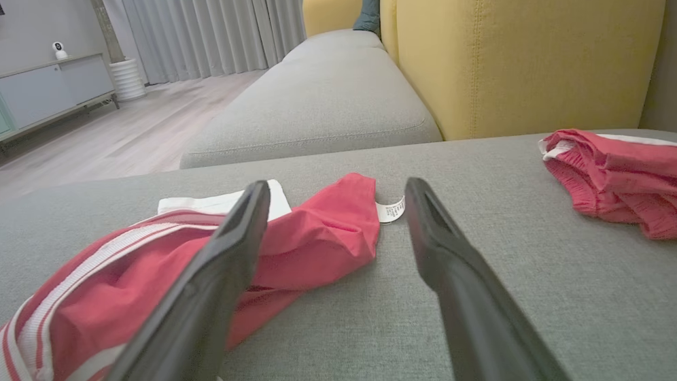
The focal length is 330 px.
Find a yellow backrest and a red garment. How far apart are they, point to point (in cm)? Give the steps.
Yellow backrest: pixel (530, 9), depth ≈ 48.7 cm
Red garment: pixel (656, 184), depth ≈ 22.3 cm
Gap across the image ≈ 25.2 cm
Depth gap = 48.7 - 22.3 = 26.4 cm
Straight-line distance = √(gap across the image² + depth gap²) = √(25.2² + 26.4²) = 36.5 cm
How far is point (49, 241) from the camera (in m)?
0.363
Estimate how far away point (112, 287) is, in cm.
17.4
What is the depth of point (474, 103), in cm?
57.7
